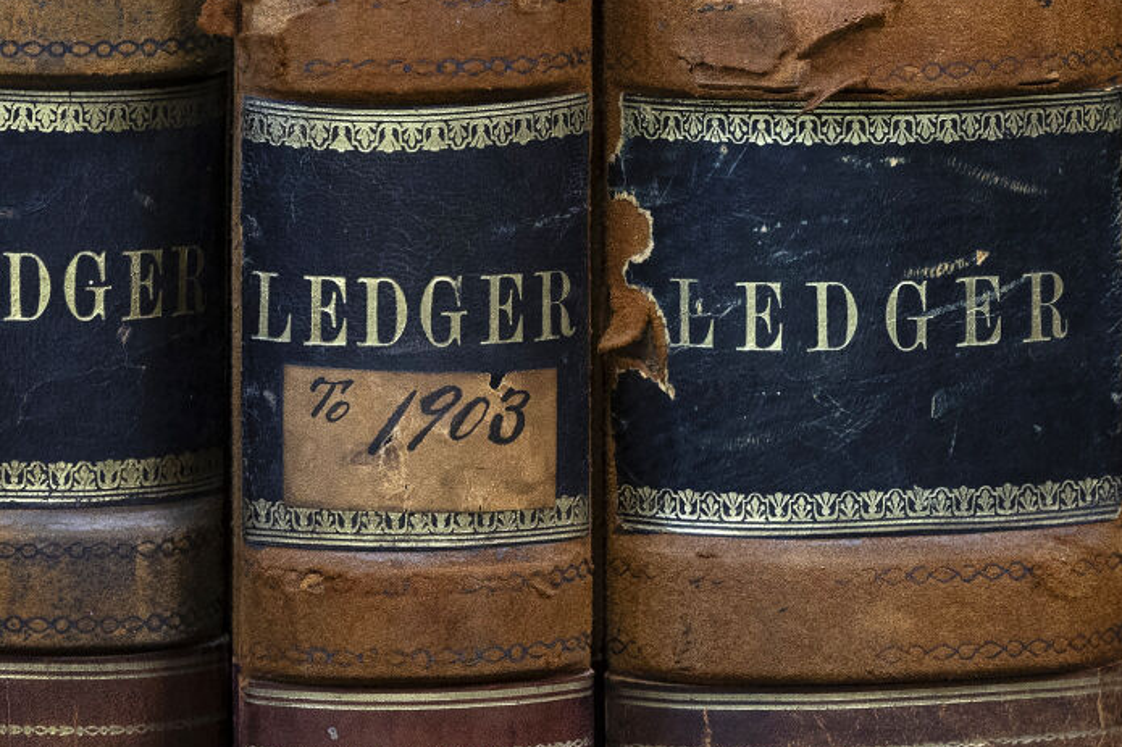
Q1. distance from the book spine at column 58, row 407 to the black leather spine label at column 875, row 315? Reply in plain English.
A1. The book spine at column 58, row 407 and the black leather spine label at column 875, row 315 are 0.135 m apart.

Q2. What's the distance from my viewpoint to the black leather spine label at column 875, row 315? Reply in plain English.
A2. The camera's distance to the black leather spine label at column 875, row 315 comes out to 0.716 m.

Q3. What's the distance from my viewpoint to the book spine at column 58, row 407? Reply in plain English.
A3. The camera's distance to the book spine at column 58, row 407 comes out to 0.718 m.

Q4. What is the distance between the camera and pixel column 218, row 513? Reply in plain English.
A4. The camera is separated from pixel column 218, row 513 by 0.729 m.

